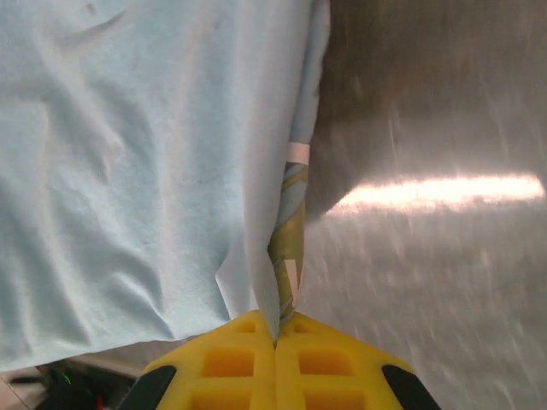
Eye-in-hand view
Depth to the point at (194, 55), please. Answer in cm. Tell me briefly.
The point at (194, 55) is at a depth of 13.4 centimetres.
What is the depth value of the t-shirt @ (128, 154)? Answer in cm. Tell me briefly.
The camera depth at the t-shirt @ (128, 154) is 15.9 centimetres.
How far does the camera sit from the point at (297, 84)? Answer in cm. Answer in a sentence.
From where the picture was taken, the point at (297, 84) is about 10.1 centimetres away.
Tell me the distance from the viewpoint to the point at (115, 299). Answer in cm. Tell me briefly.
The depth of the point at (115, 299) is 17.1 centimetres.
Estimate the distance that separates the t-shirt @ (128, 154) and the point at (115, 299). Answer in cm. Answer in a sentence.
The 3D distance between the t-shirt @ (128, 154) and the point at (115, 299) comes to 7.5 centimetres.
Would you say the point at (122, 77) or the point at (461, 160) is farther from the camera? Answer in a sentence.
Of the point at (122, 77) and the point at (461, 160), the one with the larger depth is the point at (122, 77).
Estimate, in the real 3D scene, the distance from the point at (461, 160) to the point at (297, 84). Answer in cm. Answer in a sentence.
The real-world distance between the point at (461, 160) and the point at (297, 84) is approximately 7.2 centimetres.
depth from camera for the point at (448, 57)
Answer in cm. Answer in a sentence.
The z-distance from the camera to the point at (448, 57) is 11.2 centimetres.
